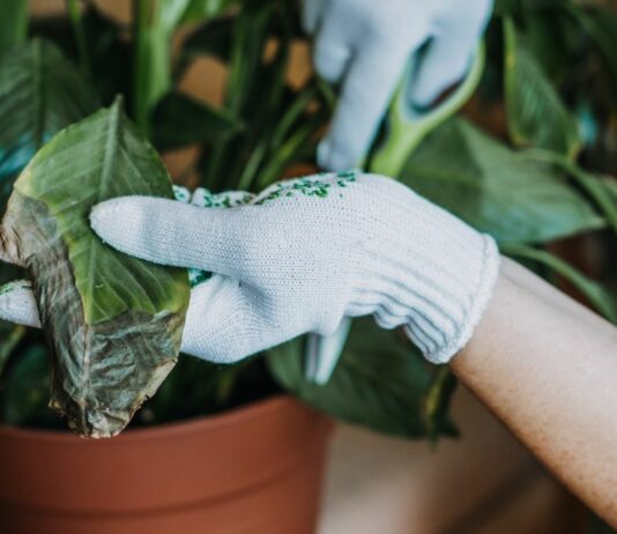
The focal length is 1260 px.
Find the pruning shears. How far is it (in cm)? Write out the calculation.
Pixel: (392, 164)
Edges: (309, 379), (480, 44)
Size in the image = √((480 − 309)² + (379 − 44)²) = 376 px
Physical size ≈ 21.9 cm
Distance = focal length × physical size ÷ size in the image = 1260 × 21.9 ÷ 376 = 73.4 cm
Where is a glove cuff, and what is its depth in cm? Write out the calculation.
Pixel: (473, 310)
Edges: (438, 363), (498, 251)
Size in the image = √((498 − 438)² + (363 − 251)²) = 127 px
Physical size ≈ 6.3 cm
Distance = focal length × physical size ÷ size in the image = 1260 × 6.3 ÷ 127 = 62.5 cm
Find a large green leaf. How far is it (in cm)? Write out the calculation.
Pixel: (497, 186)
Edges: (416, 151), (596, 228)
Size in the image = √((596 − 416)² + (228 − 151)²) = 196 px
Physical size ≈ 12.1 cm
Distance = focal length × physical size ÷ size in the image = 1260 × 12.1 ÷ 196 = 77.8 cm
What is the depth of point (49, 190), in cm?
58.2
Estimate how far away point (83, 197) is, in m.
0.590
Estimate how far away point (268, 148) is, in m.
0.822
